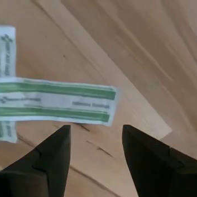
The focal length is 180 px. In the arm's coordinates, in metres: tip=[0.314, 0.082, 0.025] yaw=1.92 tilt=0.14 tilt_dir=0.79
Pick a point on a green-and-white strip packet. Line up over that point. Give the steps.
Green-and-white strip packet: pixel (53, 100)
Where the gripper would land: (92, 103)
Error right in the image ≈ -0.029 m
Error up in the image ≈ 0.005 m
Image right, in the arm's axes = (cos(yaw), sin(yaw)) = (cos(1.92), sin(1.92)) = (-0.342, 0.940)
Image up, in the arm's axes = (-sin(yaw), cos(yaw)) = (-0.940, -0.342)
Move = error right · image right + error up · image up = -0.029 · (-0.342, 0.940) + 0.005 · (-0.940, -0.342) = (0.005, -0.029) m
Target = tip + move = (0.314, 0.082) + (0.005, -0.029) = (0.319, 0.053) m
Distance to move = √(0.005² + (-0.029)²) = 0.029 m
Lined up before moving (within 0.02 m)? 0.029 ≥ 0.02, so no
